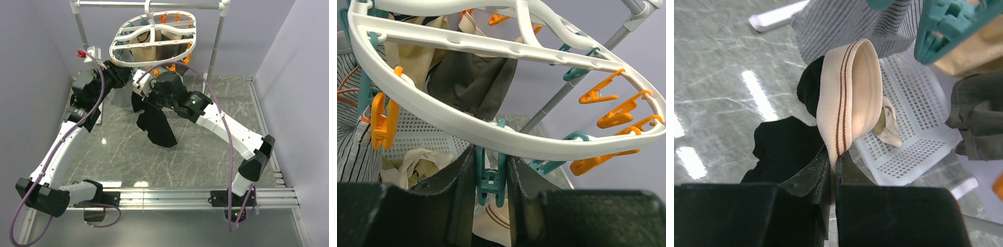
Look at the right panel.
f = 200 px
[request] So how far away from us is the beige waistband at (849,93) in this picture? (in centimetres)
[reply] 12.0 cm
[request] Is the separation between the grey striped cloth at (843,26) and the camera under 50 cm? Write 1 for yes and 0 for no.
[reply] 1
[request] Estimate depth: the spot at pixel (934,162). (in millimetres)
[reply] 446 mm
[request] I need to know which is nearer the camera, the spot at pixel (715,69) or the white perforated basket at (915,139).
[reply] the spot at pixel (715,69)
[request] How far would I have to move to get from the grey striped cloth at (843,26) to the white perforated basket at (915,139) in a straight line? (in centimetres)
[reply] 38.2 cm
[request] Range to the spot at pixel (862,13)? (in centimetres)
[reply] 26.3 cm
